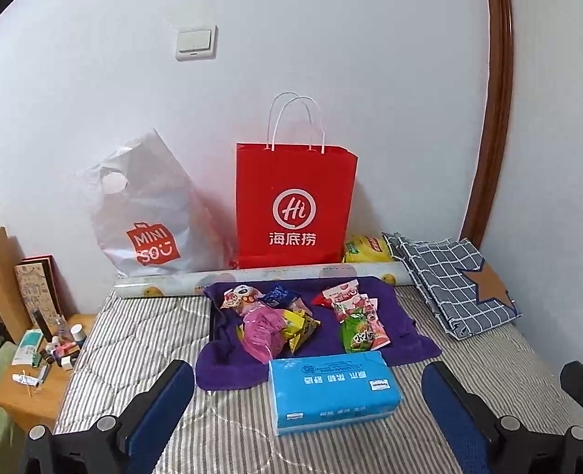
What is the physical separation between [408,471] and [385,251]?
520 millimetres

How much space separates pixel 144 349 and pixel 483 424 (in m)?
0.469

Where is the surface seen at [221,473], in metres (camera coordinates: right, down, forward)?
(-0.085, 0.257, 0.228)

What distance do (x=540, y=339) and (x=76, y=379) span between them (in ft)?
3.259

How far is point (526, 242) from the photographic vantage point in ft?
1.845

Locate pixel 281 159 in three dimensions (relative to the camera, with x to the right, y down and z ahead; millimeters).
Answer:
(-19, -144, 513)

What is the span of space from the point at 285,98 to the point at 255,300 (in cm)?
43.8

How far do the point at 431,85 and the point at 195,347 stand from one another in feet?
2.616

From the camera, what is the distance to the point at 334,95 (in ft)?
1.954

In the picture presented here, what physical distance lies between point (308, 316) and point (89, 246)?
615 mm

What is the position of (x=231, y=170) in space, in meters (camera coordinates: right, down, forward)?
(-0.136, -0.155, 0.631)

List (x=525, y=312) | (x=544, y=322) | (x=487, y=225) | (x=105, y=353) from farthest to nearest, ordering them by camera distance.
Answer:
1. (x=487, y=225)
2. (x=525, y=312)
3. (x=544, y=322)
4. (x=105, y=353)

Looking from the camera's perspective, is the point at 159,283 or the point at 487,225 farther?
the point at 487,225

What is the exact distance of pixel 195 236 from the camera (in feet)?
1.700

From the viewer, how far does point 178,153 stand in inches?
23.36

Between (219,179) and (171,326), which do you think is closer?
(171,326)

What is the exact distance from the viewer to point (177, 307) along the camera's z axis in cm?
50.1

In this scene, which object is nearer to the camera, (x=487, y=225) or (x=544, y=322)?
(x=544, y=322)

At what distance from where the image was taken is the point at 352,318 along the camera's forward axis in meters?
0.419

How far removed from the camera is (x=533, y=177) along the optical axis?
0.530m

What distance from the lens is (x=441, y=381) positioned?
0.265 feet

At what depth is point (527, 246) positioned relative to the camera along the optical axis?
1.840ft

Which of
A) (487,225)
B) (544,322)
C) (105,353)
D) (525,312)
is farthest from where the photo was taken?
(487,225)
